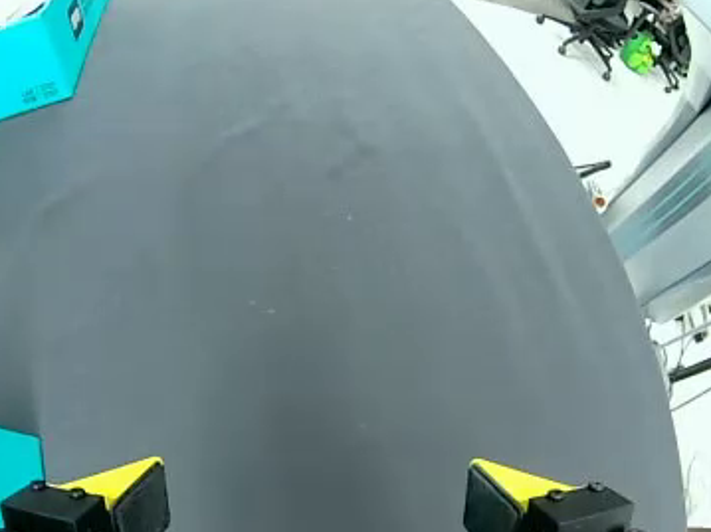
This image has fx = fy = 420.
What is the depth separation between the surface at (365, 525) and the surface at (204, 36), the farther of the two?
1. 9.4 inches
2. 13.4 inches
1
how far away is the surface at (577, 281) from the camera in this shot
1. 17.1 inches
2. 34.1 inches
1
Distance of the surface at (56, 196) from camera < 8 inches?
1. No
2. Yes
1
The surface at (466, 370) or the surface at (82, 32), which one's closer?
1. the surface at (82, 32)
2. the surface at (466, 370)
2
the depth at the surface at (121, 491)?
1. 2.7 inches
2. 5.4 inches
1
